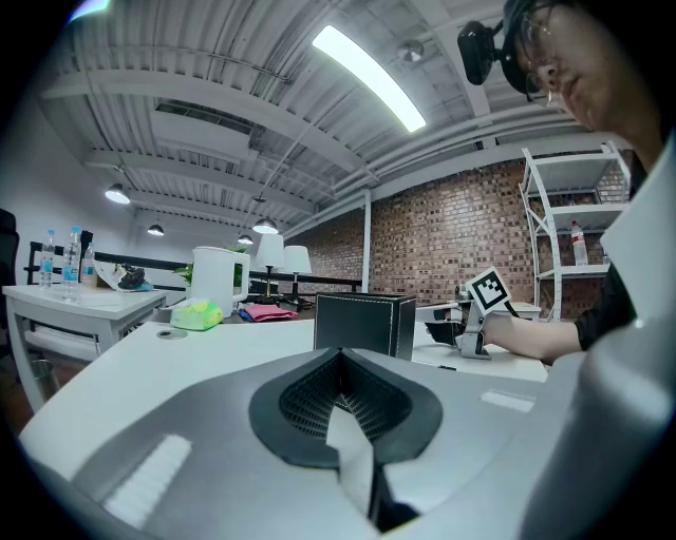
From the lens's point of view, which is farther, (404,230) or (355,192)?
(355,192)

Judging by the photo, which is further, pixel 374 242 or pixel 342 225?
pixel 342 225

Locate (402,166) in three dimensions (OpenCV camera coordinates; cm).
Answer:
(97.2, -153.6, 204.2)

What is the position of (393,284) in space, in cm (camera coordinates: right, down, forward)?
(82.5, 23.0, 228.2)

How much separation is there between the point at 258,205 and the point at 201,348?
15.421ft

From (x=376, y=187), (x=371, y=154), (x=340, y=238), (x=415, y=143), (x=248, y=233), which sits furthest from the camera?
(x=248, y=233)

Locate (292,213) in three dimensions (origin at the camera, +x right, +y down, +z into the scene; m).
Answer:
(-1.375, -1.667, 4.558)

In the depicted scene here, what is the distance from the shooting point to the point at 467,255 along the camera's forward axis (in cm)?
160.4

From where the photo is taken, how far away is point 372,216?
2702 mm

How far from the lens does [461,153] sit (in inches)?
65.53

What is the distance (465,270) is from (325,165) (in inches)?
109.55

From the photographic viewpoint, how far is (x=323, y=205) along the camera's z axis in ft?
13.031

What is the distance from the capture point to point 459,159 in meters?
1.689

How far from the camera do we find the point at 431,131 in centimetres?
163.2

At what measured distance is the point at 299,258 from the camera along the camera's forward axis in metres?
0.957

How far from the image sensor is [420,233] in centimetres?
206.6

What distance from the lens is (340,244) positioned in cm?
318.4

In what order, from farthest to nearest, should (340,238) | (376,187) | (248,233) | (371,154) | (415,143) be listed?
(248,233) → (340,238) → (376,187) → (371,154) → (415,143)

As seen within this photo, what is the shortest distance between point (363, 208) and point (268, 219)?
6.067 ft

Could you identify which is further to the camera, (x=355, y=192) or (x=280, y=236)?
(x=355, y=192)

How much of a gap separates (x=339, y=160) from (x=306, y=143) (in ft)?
1.819

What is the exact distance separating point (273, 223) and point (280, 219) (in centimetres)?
215.5

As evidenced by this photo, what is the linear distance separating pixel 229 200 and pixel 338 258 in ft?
11.406
